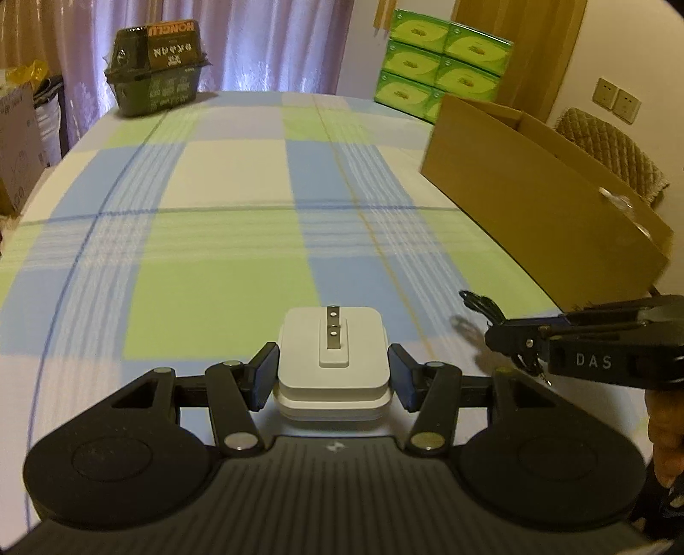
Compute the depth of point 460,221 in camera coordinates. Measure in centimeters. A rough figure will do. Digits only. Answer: 37
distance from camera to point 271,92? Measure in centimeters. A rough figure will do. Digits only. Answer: 62
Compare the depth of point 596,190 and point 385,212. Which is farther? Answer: point 385,212
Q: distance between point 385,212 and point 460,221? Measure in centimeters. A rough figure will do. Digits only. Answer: 10
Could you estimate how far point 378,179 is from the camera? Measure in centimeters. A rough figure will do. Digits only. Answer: 40
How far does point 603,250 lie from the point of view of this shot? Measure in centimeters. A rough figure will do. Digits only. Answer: 22
